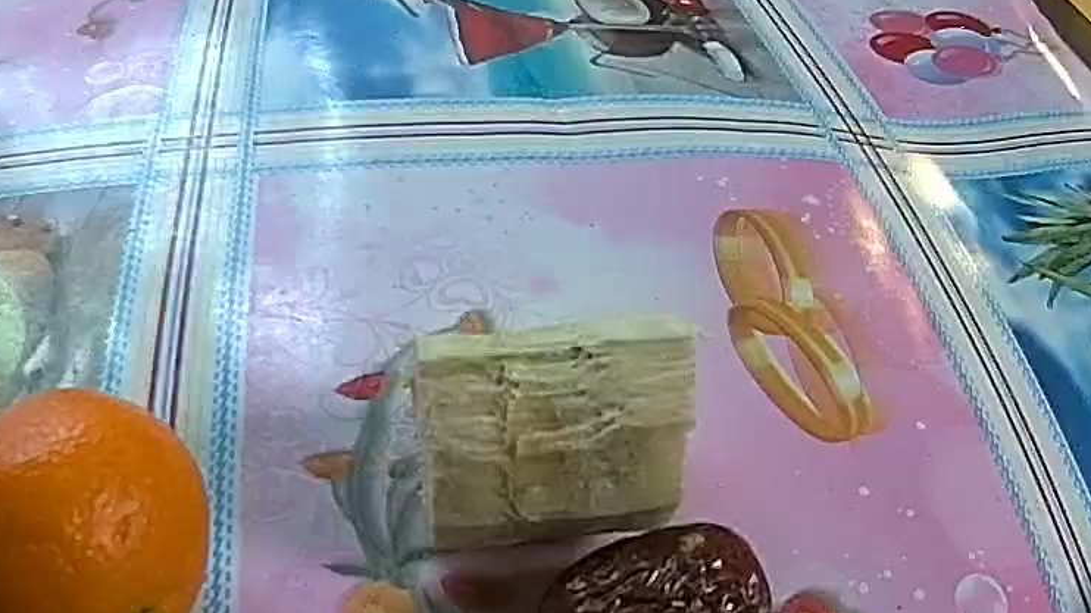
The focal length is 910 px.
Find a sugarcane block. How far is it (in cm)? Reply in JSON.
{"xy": [547, 431], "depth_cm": 10.8}
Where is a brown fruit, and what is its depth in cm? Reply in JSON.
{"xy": [660, 610], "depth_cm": 10.6}
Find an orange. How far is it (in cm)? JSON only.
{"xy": [72, 510], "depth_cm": 9.5}
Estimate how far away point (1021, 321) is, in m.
0.156
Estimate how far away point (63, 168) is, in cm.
17.5
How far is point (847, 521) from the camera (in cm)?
13.0
